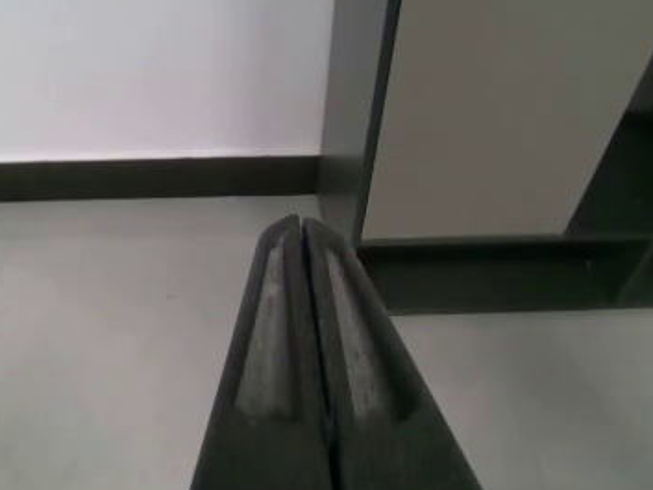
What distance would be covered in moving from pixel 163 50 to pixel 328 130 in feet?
0.739

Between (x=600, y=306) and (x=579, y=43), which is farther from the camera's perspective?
(x=600, y=306)

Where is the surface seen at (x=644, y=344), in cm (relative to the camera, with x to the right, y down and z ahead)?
(38.2, 12.2, 78.1)

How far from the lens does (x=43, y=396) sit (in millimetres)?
617

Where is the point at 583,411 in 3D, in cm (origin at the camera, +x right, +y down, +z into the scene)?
(28.0, 18.4, 69.9)

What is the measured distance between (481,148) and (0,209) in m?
0.649

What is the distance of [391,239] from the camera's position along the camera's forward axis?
0.648 metres

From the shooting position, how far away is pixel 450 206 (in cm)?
63.0

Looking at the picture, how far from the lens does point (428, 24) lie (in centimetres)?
48.9

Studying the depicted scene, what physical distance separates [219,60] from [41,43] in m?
0.213

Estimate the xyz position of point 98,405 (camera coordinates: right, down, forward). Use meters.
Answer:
(-0.244, 0.172, 0.619)

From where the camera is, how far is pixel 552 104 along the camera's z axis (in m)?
0.566

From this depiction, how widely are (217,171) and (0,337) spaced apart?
0.362m

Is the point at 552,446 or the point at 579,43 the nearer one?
the point at 579,43

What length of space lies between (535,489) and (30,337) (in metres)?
0.571

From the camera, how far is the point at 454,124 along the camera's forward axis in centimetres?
56.1

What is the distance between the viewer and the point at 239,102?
799 millimetres

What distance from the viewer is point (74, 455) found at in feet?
1.887

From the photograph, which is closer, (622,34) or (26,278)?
(622,34)

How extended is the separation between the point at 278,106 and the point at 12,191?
39.4 centimetres

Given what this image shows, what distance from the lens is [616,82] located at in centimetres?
56.4
